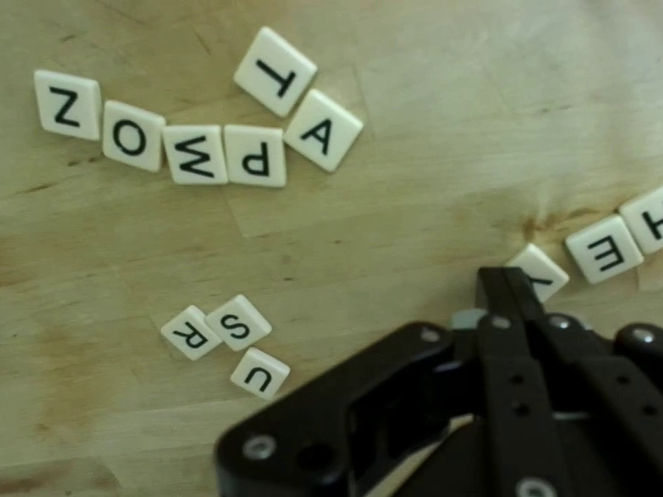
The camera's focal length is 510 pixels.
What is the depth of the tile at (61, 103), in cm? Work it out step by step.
Physical size ≈ 2.0 cm
Endpoints: (37, 98), (100, 111)
Size in the image = √((100 − 37)² + (111 − 98)²) = 64 px
Depth = focal length × physical size / size in the image = 510 × 2.0 / 64 = 15.9 cm
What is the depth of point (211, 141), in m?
0.159
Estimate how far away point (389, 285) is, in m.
0.181
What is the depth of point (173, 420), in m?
0.224
